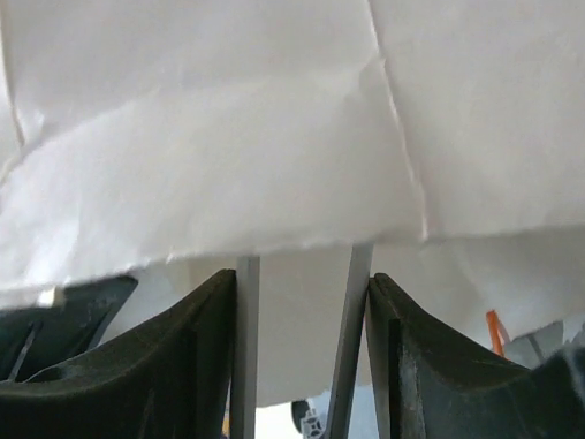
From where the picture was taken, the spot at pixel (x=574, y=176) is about 7.1 cm away.
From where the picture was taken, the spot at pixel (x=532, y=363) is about 19.1 cm away.
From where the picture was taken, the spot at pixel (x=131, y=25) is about 8.7 cm away.
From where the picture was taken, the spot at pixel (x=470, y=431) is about 4.9 cm away.
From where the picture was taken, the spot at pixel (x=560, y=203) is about 7.0 cm away.
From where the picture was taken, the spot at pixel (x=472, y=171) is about 7.4 cm away.
